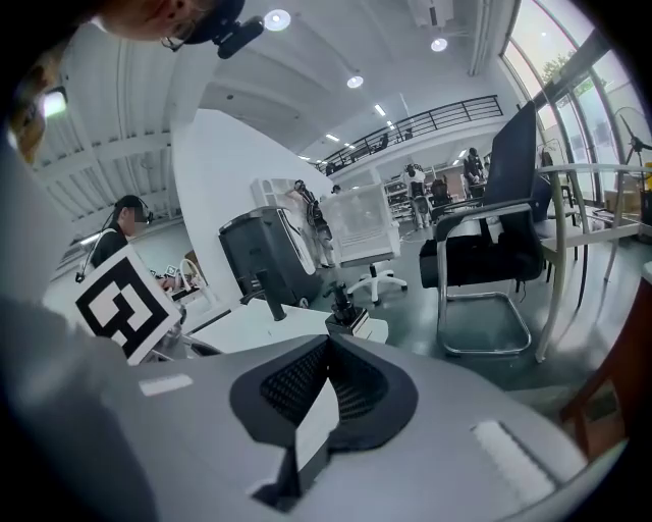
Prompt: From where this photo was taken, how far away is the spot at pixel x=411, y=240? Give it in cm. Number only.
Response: 263.8

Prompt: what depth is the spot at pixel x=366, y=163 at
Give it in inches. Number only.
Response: 195.5

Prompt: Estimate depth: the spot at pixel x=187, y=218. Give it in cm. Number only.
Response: 112.2

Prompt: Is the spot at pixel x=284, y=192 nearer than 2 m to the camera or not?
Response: No

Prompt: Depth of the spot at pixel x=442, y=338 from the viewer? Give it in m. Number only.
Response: 0.531

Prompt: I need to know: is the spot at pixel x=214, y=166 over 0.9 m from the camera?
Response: Yes

